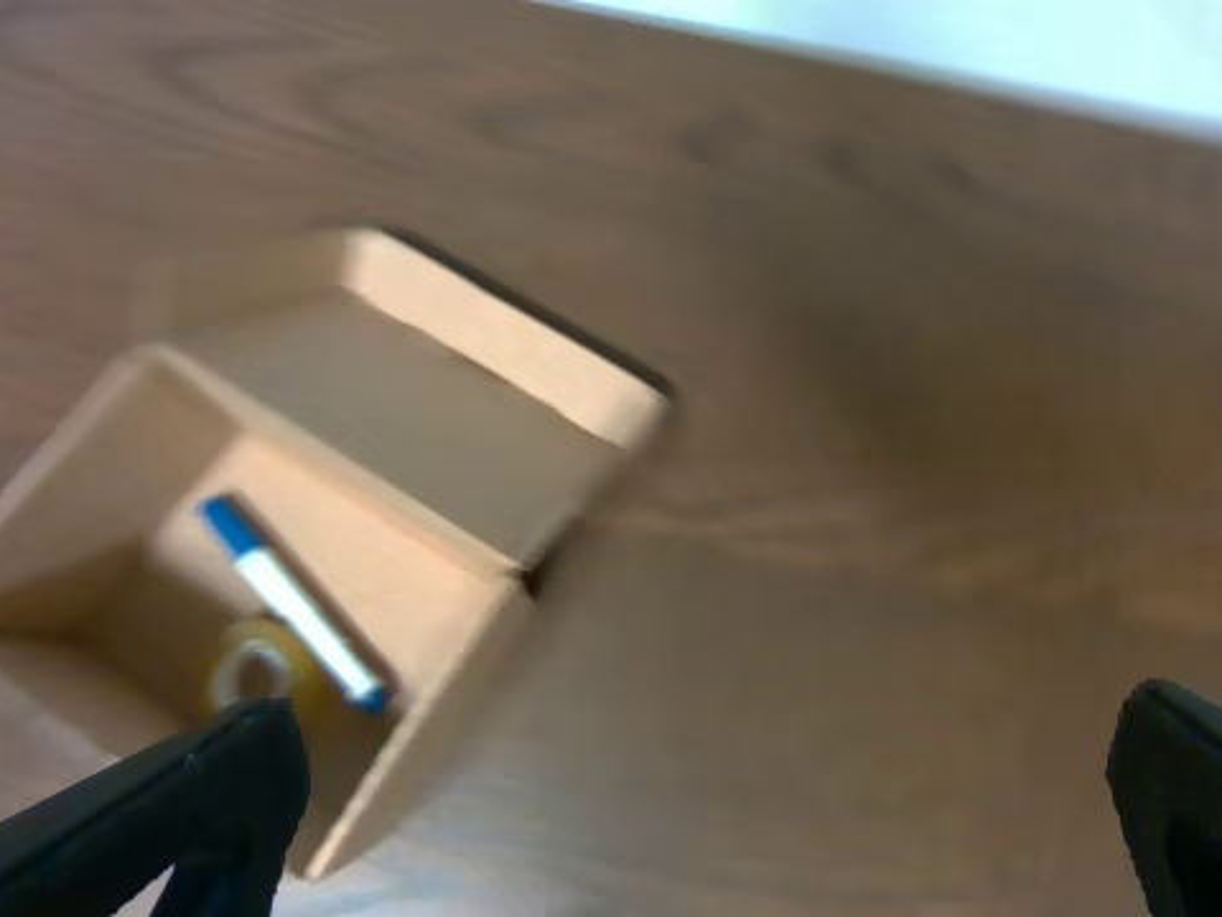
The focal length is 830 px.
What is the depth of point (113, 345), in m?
0.45
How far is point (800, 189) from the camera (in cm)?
51.2
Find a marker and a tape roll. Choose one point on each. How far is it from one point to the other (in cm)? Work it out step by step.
Marker: at (258, 564), depth ≈ 41.3 cm
Tape roll: at (263, 666), depth ≈ 40.7 cm
Difference across the image ≈ 5.0 cm
Depth difference = 41.3 − 40.7 = 0.6 cm
Straight-line distance = √(difference across the image² + depth difference²) = √(5.0² + 0.6²) = 5.0 cm
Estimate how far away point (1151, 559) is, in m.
0.47
